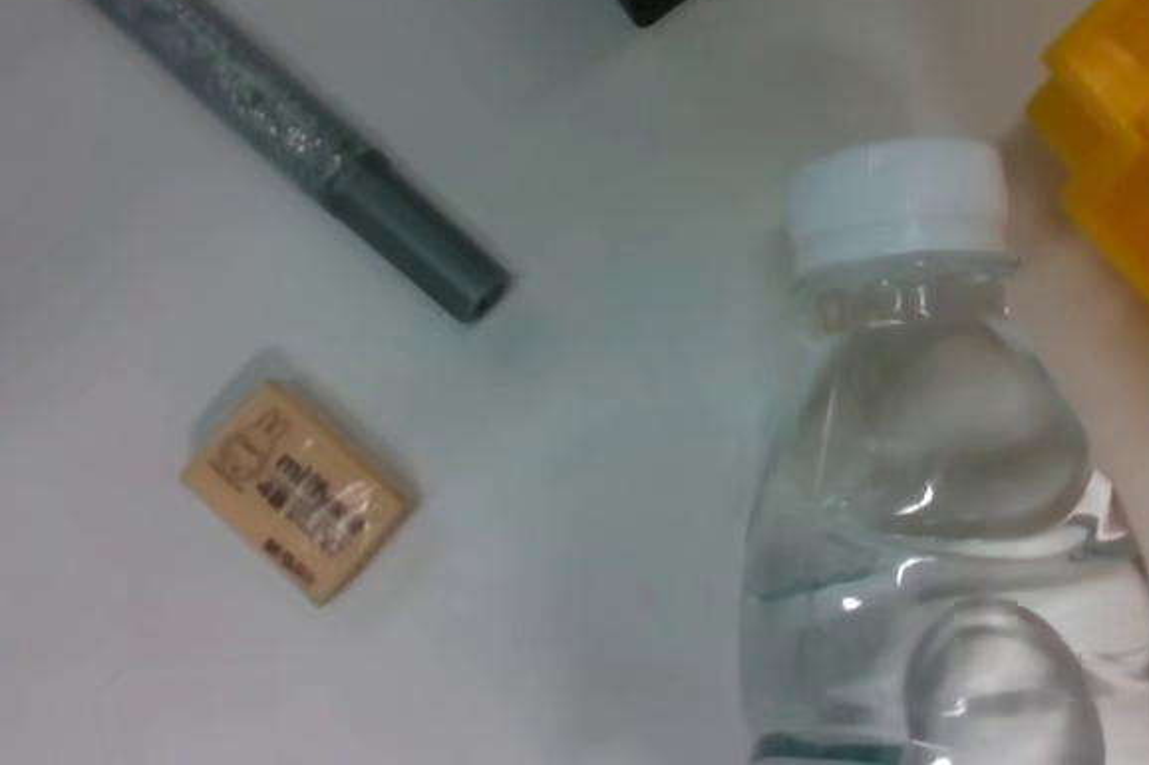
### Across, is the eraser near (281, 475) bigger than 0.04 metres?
no

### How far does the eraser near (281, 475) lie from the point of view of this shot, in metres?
Depth: 0.197 metres.

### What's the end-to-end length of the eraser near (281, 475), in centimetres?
Best guess, 3.2 centimetres.

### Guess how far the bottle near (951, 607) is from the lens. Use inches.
It's about 6.3 inches away.

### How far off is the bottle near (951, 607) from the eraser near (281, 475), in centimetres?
That's roughly 10.7 centimetres.

